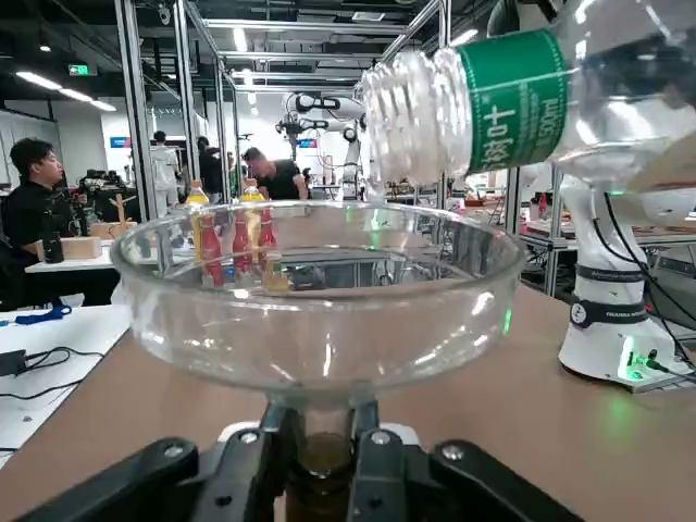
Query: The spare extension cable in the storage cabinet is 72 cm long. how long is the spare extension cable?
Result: 72 cm
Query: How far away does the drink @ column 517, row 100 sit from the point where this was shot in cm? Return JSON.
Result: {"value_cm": 18.8}
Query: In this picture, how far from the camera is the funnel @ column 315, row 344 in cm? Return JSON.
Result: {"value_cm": 9.5}
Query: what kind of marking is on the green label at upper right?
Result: white Chinese characters
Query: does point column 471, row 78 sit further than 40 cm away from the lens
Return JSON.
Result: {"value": false}
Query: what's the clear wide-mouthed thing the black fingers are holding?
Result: a funnel
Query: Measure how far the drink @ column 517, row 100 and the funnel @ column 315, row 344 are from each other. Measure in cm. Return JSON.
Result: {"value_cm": 15.5}
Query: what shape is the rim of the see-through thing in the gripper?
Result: round
